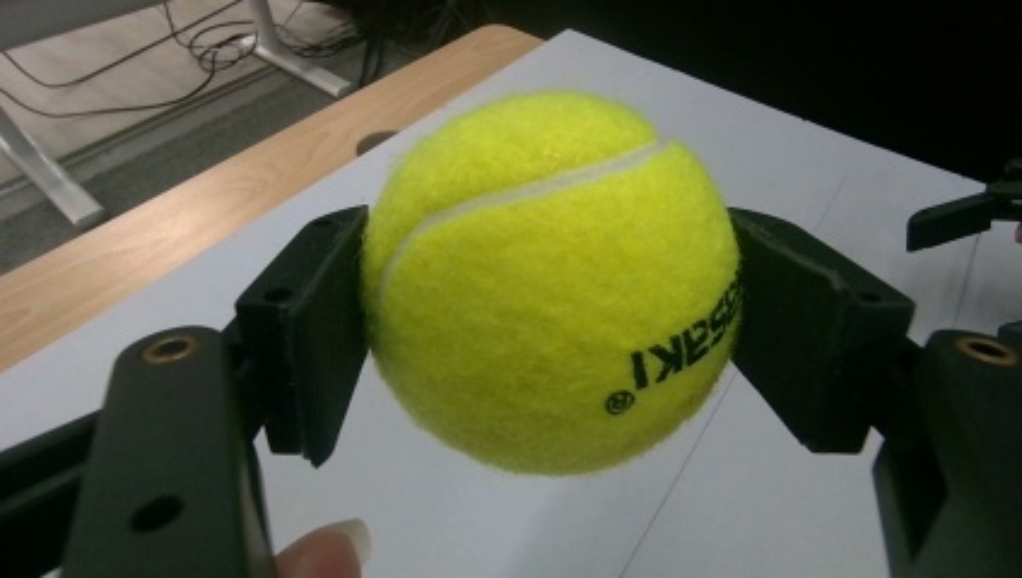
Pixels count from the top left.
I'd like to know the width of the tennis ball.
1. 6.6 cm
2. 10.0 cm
1
